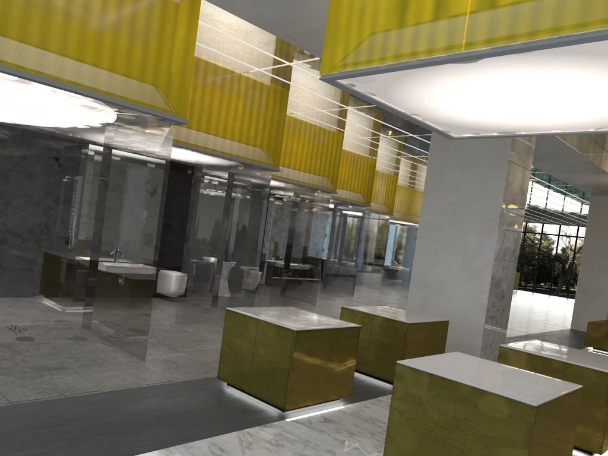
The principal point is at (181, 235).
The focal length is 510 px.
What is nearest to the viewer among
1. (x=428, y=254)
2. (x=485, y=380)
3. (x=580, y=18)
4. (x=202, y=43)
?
(x=580, y=18)

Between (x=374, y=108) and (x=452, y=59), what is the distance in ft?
30.7

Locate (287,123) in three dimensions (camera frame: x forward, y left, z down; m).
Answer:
(15.17, -3.21, -3.35)

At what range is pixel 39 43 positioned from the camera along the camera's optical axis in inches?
253

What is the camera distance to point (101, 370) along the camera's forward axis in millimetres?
7442

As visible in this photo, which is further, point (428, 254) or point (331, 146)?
point (331, 146)

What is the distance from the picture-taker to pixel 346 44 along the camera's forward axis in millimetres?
5490

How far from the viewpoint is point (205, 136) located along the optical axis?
11.1 meters

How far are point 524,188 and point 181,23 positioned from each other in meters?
8.30

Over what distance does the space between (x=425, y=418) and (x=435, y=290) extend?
670cm

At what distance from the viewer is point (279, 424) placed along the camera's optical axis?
246 inches

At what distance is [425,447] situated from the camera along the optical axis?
5113 millimetres

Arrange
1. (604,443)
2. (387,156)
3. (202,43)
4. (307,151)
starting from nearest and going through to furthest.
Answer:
(604,443)
(202,43)
(307,151)
(387,156)

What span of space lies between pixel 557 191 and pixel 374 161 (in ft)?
32.7

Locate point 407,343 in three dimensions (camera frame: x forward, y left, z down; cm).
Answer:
(836, -373, 178)

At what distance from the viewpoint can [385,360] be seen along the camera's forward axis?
28.3ft

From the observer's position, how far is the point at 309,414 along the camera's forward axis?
6748 millimetres

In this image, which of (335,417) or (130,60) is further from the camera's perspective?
(130,60)

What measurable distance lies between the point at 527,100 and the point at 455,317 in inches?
249

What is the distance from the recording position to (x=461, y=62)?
4.73 m

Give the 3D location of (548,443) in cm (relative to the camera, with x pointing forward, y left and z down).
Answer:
(478, -346, 196)

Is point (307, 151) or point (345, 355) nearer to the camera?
point (345, 355)

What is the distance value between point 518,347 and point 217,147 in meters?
6.78
